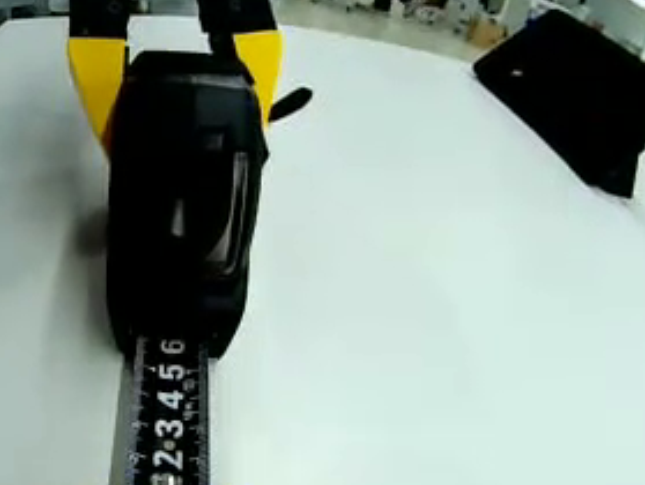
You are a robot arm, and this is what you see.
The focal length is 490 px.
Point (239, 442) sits 147 millimetres from the camera.
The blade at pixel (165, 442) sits 122 millimetres from the camera.
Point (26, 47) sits 357 millimetres from the camera.
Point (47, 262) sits 181 millimetres from the camera.
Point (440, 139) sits 364 millimetres from the camera.
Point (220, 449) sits 143 millimetres from the camera.
